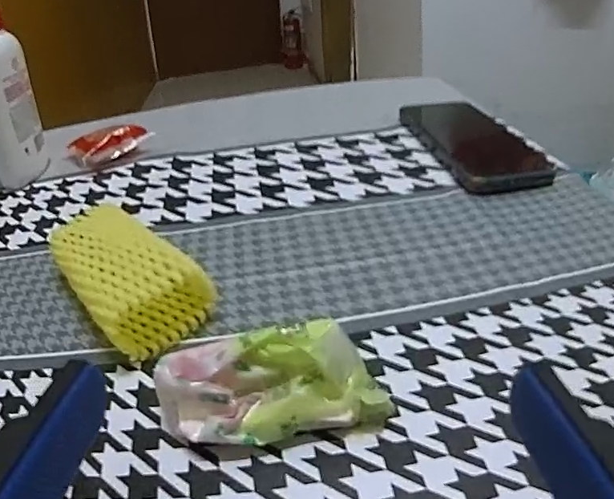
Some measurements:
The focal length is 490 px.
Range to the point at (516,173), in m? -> 0.323 metres
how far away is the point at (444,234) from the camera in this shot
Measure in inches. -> 11.4 inches
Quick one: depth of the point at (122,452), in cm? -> 17.7 centimetres
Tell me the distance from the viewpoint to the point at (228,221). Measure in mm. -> 322 millimetres
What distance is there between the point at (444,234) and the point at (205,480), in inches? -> 7.7 inches
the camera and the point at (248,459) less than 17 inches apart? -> yes
